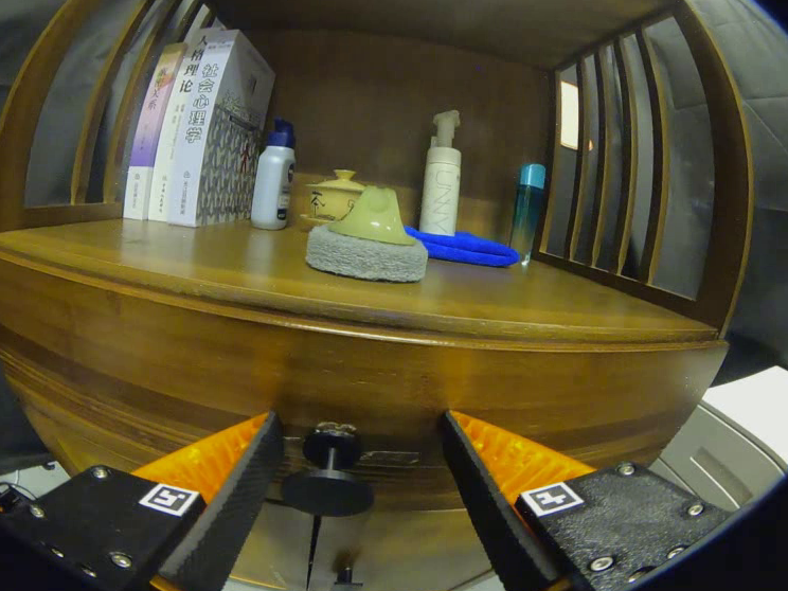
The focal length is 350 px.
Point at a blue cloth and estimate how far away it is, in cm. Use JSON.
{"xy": [463, 248], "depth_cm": 33.3}
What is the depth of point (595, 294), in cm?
23.5
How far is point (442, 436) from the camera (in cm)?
13.6
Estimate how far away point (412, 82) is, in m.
0.44
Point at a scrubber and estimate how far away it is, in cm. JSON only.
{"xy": [359, 248], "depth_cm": 19.8}
